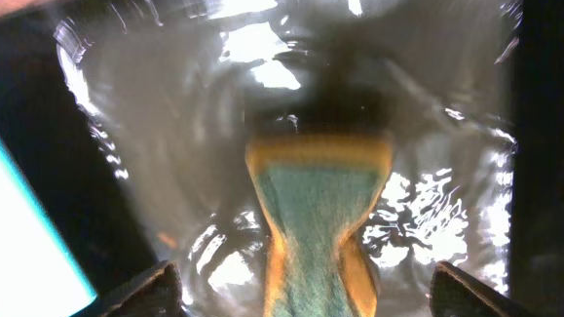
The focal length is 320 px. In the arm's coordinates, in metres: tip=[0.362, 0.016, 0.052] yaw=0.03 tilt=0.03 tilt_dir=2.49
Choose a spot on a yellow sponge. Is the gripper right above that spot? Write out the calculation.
Yellow sponge: at (317, 230)
Going straight down, the gripper lands at: (305, 218)
Error right in the picture: about 0.004 m
Error up in the picture: about -0.006 m
Picture right, in the arm's axes = (cos(yaw), sin(yaw)) = (cos(0.03), sin(0.03)) = (1.000, 0.030)
Picture up, in the arm's axes = (-sin(yaw), cos(yaw)) = (-0.030, 1.000)
Move = error right * picture right + error up * picture up = 0.004 * (1.000, 0.030) + (-0.006) * (-0.030, 1.000) = (0.004, -0.006) m
Goal = tip + move = (0.362, 0.016) + (0.004, -0.006) = (0.366, 0.010) m
Length of the move = sqrt(0.004^2 + (-0.006)^2) = 0.007 m
Lined up (within 0.02 m)? 0.007 < 0.02, so yes
